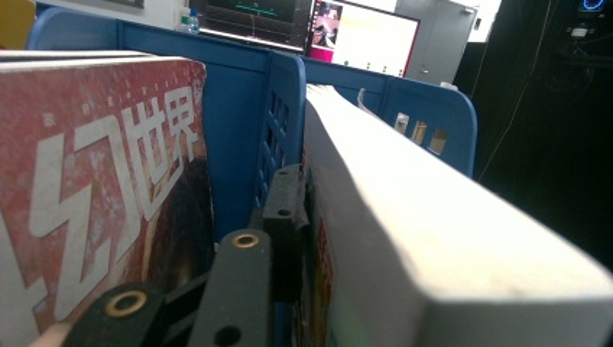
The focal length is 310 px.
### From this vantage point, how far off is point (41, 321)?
It's roughly 6.4 cm from the lens.

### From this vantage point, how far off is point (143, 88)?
It's roughly 11.4 cm from the lens.

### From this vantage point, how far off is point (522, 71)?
It's roughly 127.3 cm from the lens.

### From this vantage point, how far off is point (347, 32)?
It's roughly 171.2 cm from the lens.

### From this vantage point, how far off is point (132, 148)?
It's roughly 10.2 cm from the lens.

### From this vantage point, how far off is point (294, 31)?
It's roughly 166.9 cm from the lens.

